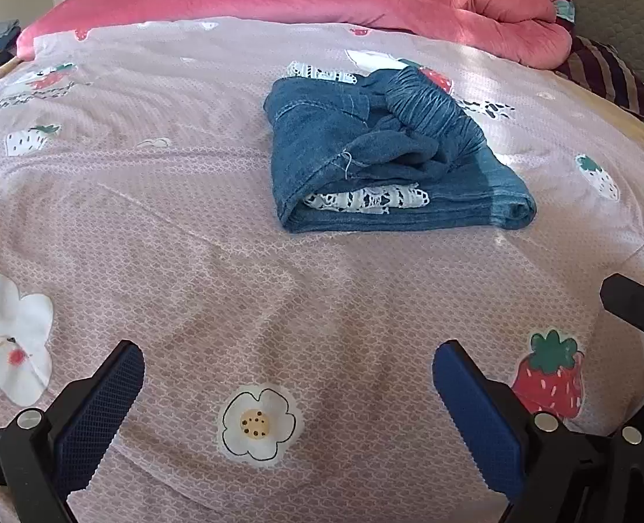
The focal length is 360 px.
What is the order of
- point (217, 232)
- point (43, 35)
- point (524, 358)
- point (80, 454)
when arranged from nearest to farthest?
point (80, 454) → point (524, 358) → point (217, 232) → point (43, 35)

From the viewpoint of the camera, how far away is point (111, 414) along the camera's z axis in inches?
3.15

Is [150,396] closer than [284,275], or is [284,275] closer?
[150,396]

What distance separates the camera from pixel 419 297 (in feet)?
0.582

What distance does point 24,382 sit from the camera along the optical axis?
120 mm

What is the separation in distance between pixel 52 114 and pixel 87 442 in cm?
39.6

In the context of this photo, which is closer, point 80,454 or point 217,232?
point 80,454

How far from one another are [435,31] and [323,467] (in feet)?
2.799

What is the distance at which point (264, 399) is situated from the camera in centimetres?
13.8

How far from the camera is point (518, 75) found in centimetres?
54.8

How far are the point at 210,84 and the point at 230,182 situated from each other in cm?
20.0

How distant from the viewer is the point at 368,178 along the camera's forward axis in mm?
200

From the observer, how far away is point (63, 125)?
277 millimetres

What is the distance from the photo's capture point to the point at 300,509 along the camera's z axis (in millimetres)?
120

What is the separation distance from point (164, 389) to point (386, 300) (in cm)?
11.1

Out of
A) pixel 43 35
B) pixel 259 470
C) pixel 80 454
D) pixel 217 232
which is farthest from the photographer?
pixel 43 35

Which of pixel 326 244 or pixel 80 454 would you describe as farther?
pixel 326 244

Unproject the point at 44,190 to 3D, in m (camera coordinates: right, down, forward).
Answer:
(-0.209, -0.053, 0.208)

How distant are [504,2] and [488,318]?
3.885 ft

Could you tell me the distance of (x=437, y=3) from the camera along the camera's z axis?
26.59 inches

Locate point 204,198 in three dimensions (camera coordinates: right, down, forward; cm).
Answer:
(-7.5, -4.0, 21.8)

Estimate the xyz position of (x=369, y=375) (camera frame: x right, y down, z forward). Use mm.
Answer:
(21, 49, 149)

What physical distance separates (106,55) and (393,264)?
0.598m
